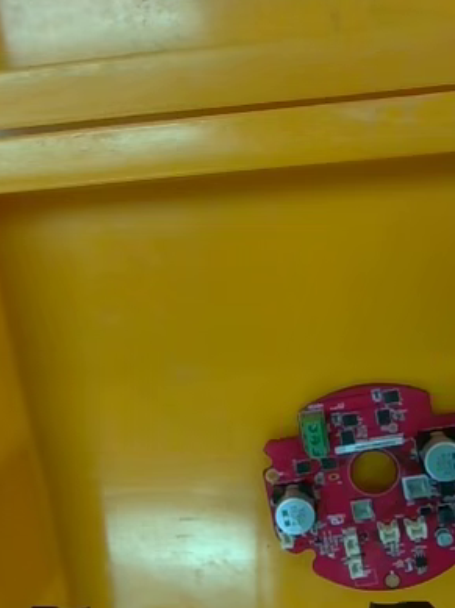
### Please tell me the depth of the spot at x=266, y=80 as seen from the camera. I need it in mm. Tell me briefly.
About 164 mm from the camera.

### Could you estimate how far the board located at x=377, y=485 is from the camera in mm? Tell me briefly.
Approximately 255 mm.

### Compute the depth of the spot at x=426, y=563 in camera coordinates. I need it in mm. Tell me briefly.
Around 255 mm.

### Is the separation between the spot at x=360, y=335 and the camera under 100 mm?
Nope

